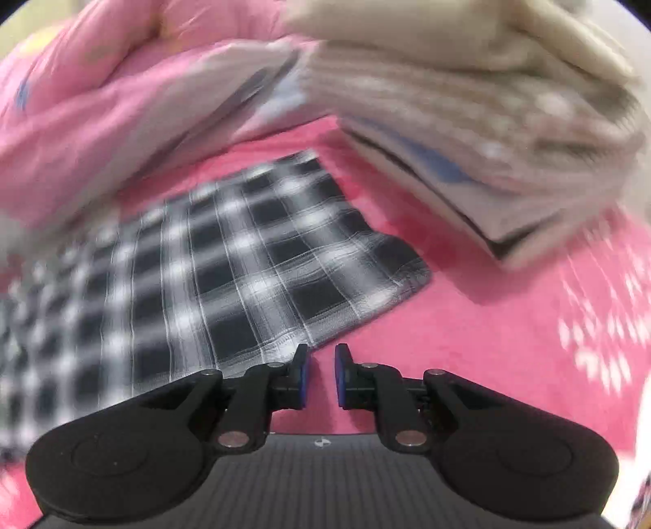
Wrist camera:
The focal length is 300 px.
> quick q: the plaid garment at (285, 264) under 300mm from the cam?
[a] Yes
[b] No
[a] Yes
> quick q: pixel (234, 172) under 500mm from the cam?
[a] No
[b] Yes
[b] Yes
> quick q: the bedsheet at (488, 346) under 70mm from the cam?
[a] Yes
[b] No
[b] No
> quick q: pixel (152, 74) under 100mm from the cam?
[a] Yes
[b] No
[b] No
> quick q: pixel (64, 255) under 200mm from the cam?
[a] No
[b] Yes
[a] No
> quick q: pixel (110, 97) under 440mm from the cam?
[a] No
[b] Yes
[b] Yes
